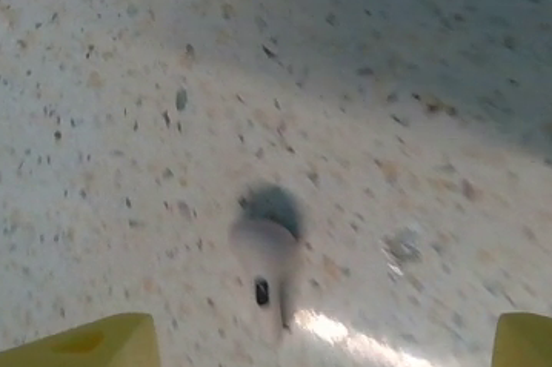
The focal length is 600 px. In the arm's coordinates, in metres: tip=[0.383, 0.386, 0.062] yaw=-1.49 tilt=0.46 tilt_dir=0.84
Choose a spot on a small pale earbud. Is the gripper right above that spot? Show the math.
Small pale earbud: at (270, 240)
Going straight down, the gripper lands at: (391, 246)
Gap right in the image ~ -0.027 m
Gap up in the image ~ 0.000 m
Image right, in the arm's axes = (cos(yaw), sin(yaw)) = (cos(-1.49), sin(-1.49)) = (0.081, -0.997)
Image up, in the arm's axes = (-sin(yaw), cos(yaw)) = (0.997, 0.081)
Move = gap right * image right + gap up * image up = -0.027 * (0.081, -0.997) + 0.000 * (0.997, 0.081) = (-0.002, 0.027) m
Goal = tip + move = (0.383, 0.386) + (-0.002, 0.027) = (0.381, 0.413) m
Length of the move = sqrt((-0.002)**2 + 0.027**2) = 0.027 m
Lined up (within 0.02 m)? 0.027 >= 0.02, so no
